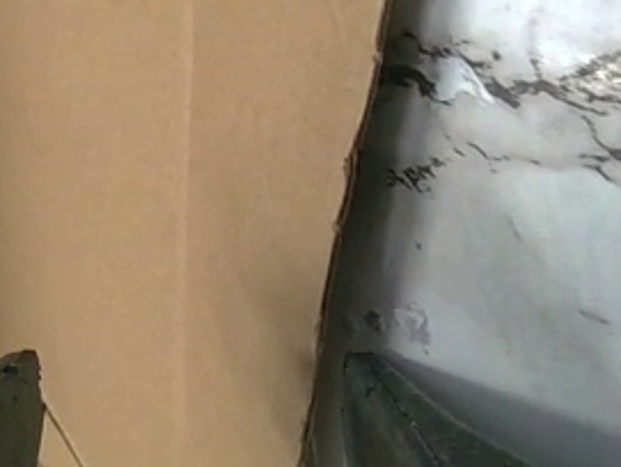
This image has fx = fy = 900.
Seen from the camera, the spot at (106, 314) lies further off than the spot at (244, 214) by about 0.073 m.
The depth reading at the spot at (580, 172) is 0.107 m.
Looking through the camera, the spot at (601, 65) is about 0.101 m away.
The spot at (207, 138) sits 0.172 m from the camera.
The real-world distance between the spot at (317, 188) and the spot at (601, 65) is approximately 0.055 m.
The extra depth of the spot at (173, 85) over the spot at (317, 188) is 0.033 m.
